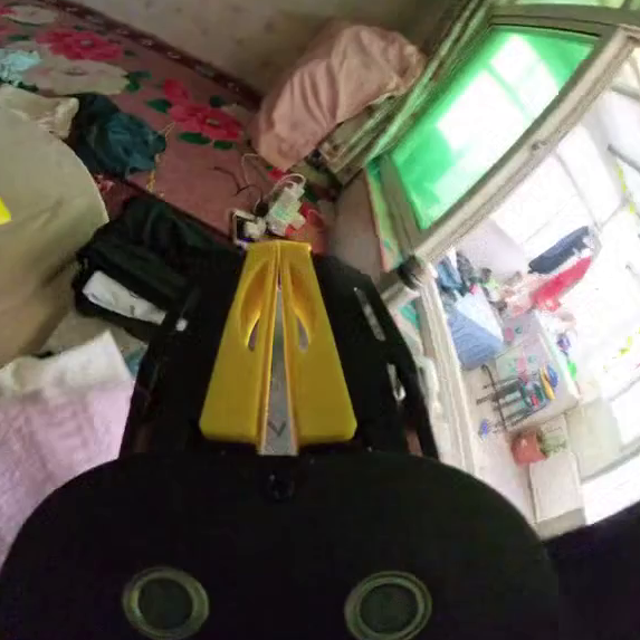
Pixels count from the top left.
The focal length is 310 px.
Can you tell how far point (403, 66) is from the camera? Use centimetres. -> It's roughly 120.4 centimetres from the lens.
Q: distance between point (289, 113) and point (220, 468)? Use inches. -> Looks like 66.4 inches.
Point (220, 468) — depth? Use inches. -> It's about 2.1 inches away.
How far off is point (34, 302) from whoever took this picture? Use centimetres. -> Somewhere near 52.2 centimetres.
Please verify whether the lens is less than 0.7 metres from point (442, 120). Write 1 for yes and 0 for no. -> 0
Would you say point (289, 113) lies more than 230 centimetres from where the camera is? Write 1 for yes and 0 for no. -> 0
